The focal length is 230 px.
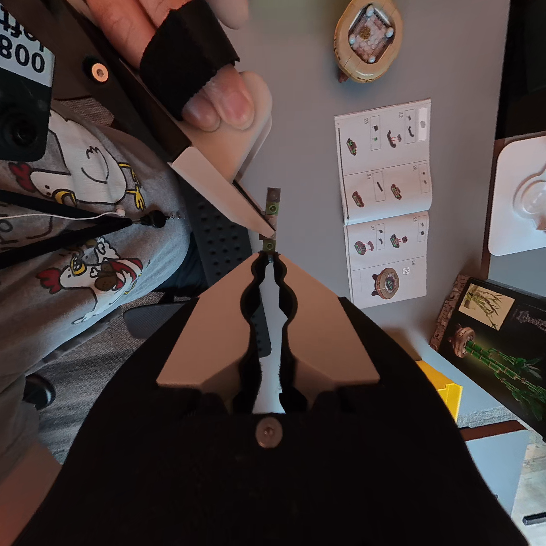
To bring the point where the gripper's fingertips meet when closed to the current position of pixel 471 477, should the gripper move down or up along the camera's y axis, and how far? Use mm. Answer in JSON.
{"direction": "down", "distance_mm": 55}

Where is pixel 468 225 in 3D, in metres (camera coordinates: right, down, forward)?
(0.414, -0.100, 0.484)

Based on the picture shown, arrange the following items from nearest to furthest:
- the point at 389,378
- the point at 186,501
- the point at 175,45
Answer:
1. the point at 186,501
2. the point at 389,378
3. the point at 175,45

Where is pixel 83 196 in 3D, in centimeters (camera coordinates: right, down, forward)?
(-25.3, -10.2, 30.6)

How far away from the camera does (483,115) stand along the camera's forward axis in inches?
16.66

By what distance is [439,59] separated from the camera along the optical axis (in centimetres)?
39.2

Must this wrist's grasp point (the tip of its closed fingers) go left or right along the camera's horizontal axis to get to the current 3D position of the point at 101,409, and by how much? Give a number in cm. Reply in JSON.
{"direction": "left", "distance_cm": 4.2}

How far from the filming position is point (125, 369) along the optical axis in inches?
2.66

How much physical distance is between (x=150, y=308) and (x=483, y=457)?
104.3 centimetres

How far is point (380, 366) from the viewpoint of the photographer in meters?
0.068

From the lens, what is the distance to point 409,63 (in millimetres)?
391

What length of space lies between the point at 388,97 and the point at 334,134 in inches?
4.29

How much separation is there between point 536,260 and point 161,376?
778 millimetres

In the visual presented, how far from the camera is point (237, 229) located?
43.3 cm

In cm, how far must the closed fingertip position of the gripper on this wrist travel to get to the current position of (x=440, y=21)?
53.6

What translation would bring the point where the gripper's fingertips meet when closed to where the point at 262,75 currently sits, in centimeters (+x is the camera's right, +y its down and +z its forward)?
(-1.5, -31.5, 22.8)

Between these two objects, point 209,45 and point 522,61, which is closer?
point 209,45

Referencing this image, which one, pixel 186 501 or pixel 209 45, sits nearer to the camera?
pixel 186 501

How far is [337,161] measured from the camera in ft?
1.407

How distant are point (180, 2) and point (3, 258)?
28.8 cm

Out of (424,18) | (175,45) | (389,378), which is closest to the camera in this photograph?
(389,378)

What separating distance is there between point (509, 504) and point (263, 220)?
1.272m

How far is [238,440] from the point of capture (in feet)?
0.160

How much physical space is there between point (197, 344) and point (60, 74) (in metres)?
0.641

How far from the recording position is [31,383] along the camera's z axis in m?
1.272

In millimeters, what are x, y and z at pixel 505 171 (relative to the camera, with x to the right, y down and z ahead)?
(459, -201, 453)
